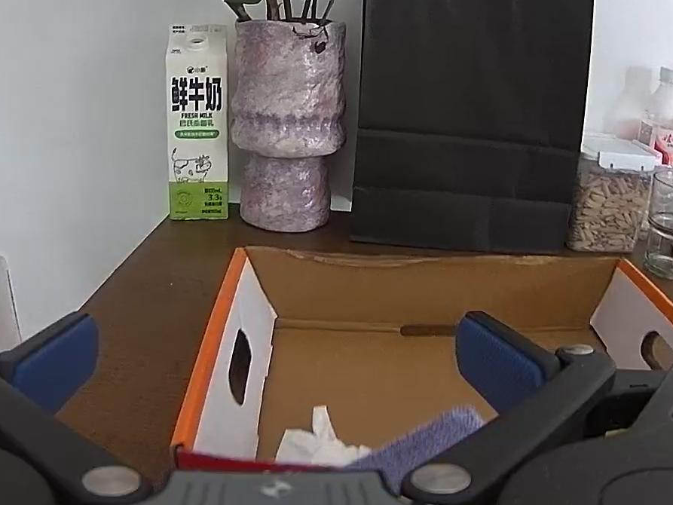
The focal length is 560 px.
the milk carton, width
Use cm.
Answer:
It's about 7.0 cm across.
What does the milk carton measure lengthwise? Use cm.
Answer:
Maybe 23.3 cm.
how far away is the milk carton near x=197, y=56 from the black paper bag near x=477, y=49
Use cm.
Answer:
31.6 cm or so.
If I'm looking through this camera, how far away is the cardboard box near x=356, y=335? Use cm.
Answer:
Depth: 44.8 cm.
